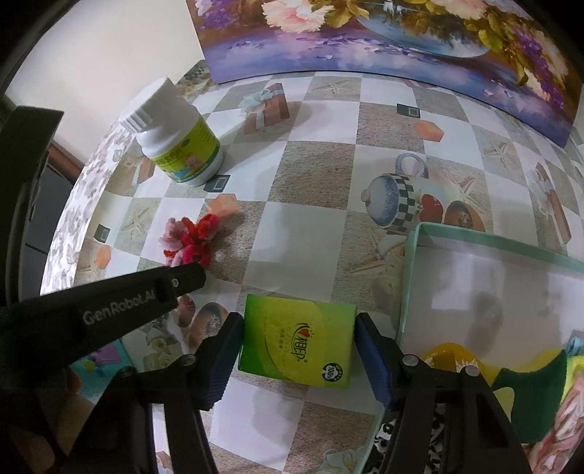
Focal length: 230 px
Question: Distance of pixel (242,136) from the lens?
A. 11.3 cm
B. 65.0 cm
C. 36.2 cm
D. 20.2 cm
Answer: D

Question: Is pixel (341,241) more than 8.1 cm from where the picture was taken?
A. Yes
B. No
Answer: A

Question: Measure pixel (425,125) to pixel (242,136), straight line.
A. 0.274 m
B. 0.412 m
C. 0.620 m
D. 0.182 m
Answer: D

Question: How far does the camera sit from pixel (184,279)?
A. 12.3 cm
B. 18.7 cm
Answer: A

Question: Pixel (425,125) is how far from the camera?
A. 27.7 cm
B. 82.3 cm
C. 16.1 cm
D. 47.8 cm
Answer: C

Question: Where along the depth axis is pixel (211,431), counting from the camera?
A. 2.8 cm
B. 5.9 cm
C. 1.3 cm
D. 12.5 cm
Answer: D

